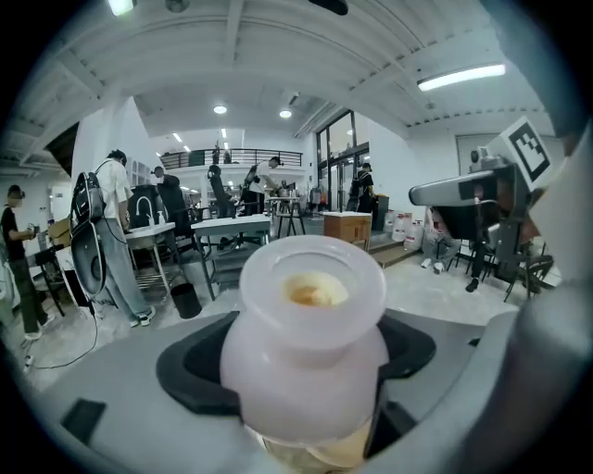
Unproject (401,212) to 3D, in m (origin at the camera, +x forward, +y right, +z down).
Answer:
(2.994, 2.545, -0.660)

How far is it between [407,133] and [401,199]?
5.333 ft

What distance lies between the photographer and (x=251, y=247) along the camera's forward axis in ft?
5.270

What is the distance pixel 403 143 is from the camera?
255.0cm

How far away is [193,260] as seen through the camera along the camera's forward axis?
146.5cm

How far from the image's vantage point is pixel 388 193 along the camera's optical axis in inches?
128.02

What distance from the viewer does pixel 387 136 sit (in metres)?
2.844

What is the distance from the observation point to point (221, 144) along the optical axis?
5468 mm

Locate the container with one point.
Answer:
[310, 342]

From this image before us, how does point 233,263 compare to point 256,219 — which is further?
point 233,263

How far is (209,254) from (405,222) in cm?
321.0

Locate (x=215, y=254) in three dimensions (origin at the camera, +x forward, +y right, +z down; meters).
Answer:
(1.332, -0.878, 0.160)

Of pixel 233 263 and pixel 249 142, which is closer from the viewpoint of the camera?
pixel 233 263

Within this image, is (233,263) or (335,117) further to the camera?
(335,117)

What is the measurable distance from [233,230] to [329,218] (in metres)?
1.273

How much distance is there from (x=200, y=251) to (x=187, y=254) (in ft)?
2.703

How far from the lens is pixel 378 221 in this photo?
2991mm

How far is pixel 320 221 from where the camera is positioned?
15.495 feet
